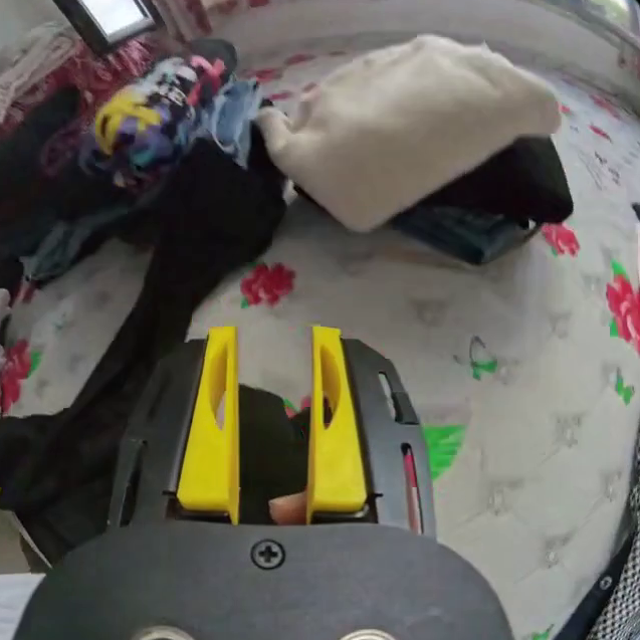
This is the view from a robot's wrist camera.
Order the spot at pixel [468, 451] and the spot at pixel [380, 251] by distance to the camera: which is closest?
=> spot at pixel [468, 451]
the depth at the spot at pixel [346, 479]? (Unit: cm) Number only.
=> 6.4
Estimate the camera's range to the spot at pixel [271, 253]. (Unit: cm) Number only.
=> 38.5
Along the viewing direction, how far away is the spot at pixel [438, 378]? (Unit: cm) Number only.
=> 27.5
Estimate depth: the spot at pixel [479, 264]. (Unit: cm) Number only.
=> 31.4
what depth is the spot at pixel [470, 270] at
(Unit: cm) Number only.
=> 32.8
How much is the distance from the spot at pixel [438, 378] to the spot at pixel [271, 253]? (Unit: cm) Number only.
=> 26.4
